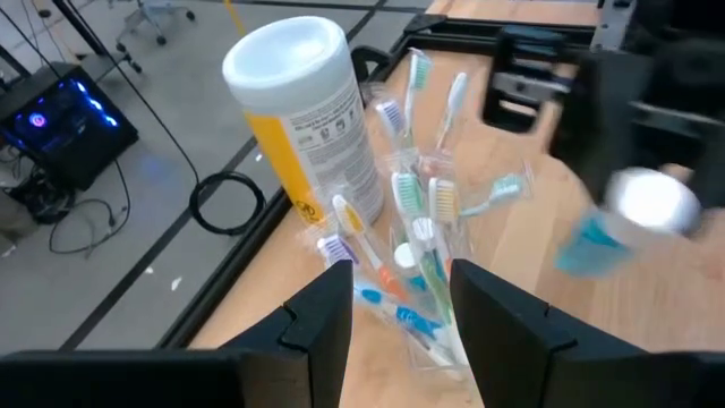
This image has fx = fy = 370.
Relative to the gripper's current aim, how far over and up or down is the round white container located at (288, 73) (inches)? 2.7 inches left and 2.2 inches up
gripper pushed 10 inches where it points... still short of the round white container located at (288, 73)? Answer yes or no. no
